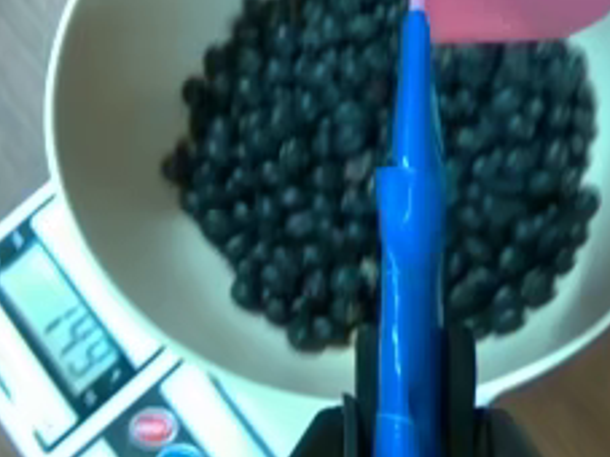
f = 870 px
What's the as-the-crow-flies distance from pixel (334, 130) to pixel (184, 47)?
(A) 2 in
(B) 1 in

(A) 2 in

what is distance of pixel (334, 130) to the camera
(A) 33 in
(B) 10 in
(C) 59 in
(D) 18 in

(B) 10 in

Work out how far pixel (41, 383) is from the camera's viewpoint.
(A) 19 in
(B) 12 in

(B) 12 in

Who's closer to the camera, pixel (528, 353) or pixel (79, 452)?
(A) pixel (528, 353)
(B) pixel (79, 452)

(A) pixel (528, 353)

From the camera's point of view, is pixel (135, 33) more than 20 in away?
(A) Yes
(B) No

(B) No

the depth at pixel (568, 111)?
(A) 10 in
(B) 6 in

(A) 10 in

